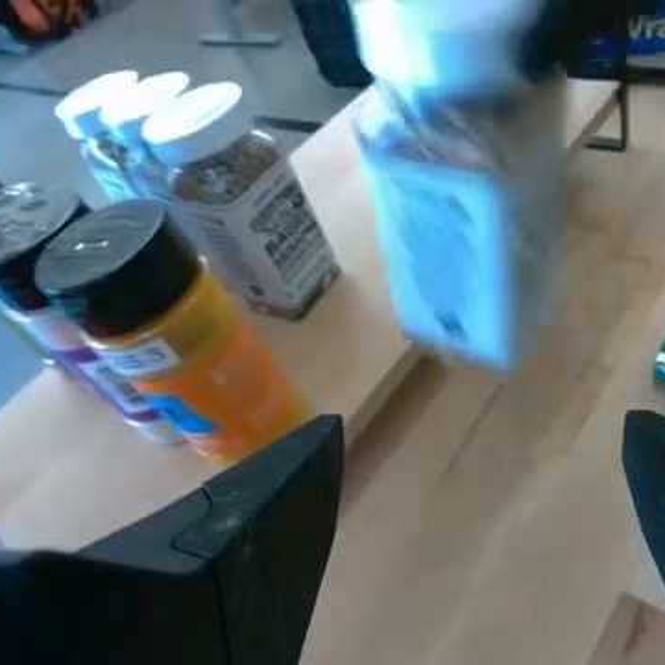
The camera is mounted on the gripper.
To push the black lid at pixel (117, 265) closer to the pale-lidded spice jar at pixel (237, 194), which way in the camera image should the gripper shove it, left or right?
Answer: Right.
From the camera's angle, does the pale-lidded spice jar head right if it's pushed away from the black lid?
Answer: Yes.
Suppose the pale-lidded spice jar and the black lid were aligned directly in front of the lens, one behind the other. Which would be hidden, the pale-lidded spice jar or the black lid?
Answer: The pale-lidded spice jar.
